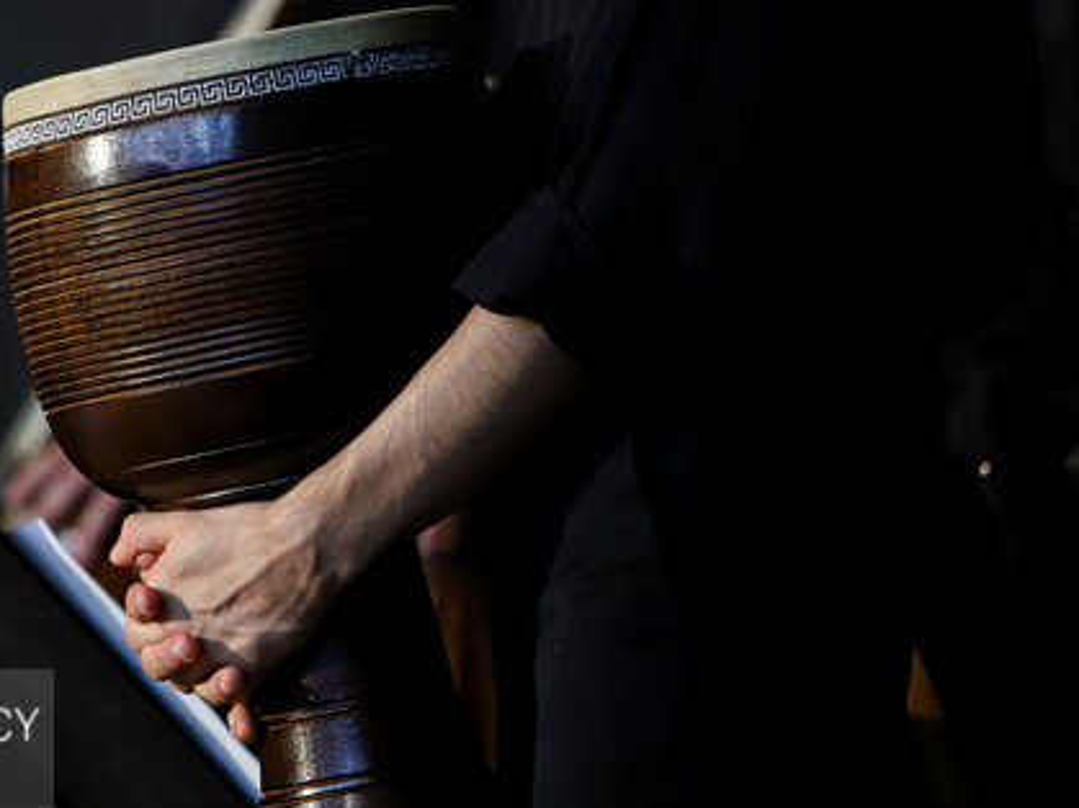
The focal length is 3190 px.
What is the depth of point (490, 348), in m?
1.47
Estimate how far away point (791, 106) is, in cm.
141.7
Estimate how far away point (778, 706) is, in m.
1.47
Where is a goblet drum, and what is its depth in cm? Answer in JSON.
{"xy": [258, 371], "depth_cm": 150.3}
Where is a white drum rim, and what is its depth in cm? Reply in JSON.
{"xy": [230, 57], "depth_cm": 150.5}
